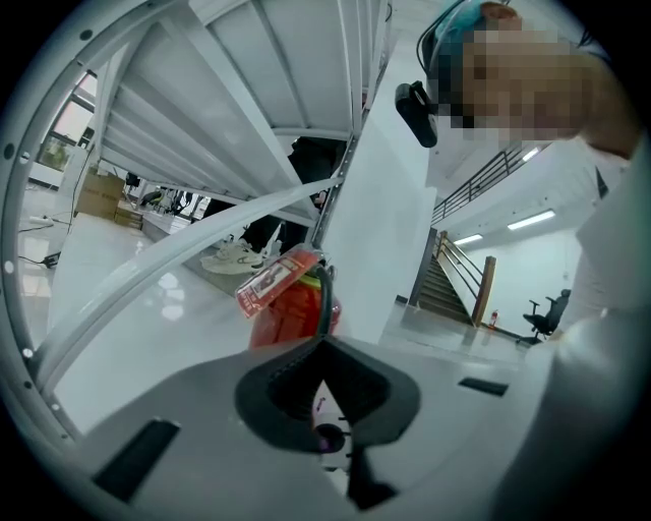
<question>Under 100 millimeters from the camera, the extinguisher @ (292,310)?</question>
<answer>No.</answer>
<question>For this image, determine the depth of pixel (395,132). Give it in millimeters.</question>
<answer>362 millimeters or so.</answer>
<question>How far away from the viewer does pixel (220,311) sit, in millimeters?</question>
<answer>Approximately 443 millimeters.</answer>
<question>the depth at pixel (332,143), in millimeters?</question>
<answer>661 millimeters from the camera.</answer>
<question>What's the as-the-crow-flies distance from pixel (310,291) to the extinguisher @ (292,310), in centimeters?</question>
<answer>Estimated: 3.4 centimeters.</answer>
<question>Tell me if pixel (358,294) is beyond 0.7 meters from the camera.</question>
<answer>No.</answer>
